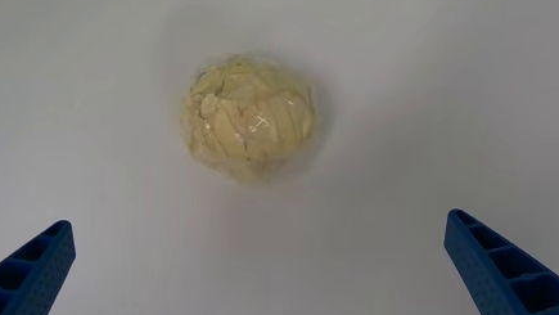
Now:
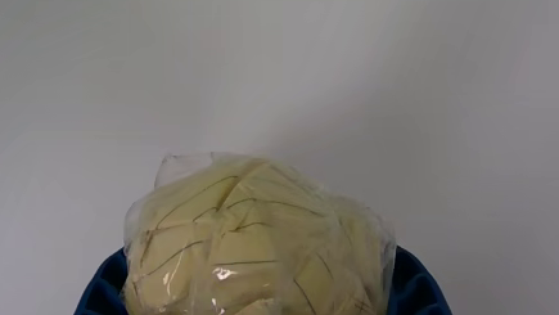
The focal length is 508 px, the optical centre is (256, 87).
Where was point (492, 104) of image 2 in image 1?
[388, 6]
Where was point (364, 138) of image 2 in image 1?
[287, 35]
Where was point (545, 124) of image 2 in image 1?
[431, 19]
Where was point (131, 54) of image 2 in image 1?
out of view
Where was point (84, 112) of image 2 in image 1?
[79, 27]
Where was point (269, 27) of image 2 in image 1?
out of view
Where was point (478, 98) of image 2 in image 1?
[377, 2]
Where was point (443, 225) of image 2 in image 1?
[350, 96]
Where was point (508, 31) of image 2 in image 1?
out of view
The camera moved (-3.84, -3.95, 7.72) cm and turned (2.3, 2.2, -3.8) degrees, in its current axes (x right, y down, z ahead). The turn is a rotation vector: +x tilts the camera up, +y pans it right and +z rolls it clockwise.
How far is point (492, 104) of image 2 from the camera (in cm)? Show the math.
Match in image 1: (388, 6)
Lens distortion: small
Without the rotation = (388, 6) rotated by (-2.3, -2.2, 3.8) degrees = (371, 36)
Parallax in x = 371 - 492 = -121 px
Pixels from centre = 371 - 256 = 115 px
Depth = (focal length * move right - pixels from centre * move ahead) / parallax = (508 * (-3.84) - 115 * 7.72) / (-121) = (-1950.72 - 887.8) / (-121) = -2838.52 / (-121) = 23.5 cm
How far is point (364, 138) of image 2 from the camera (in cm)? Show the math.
Match in image 1: (287, 35)
Lens distortion: small
Without the rotation = (287, 35) rotated by (-2.3, -2.2, 3.8) degrees = (270, 57)
Parallax in x = 270 - 364 = -94 px
Pixels from centre = 270 - 256 = 14 px
Depth = (focal length * move right - pixels from centre * move ahead) / parallax = (508 * (-3.84) - 14 * 7.72) / (-94) = (-1950.72 - 108.08) / (-94) = -2058.8 / (-94) = 21.9 cm
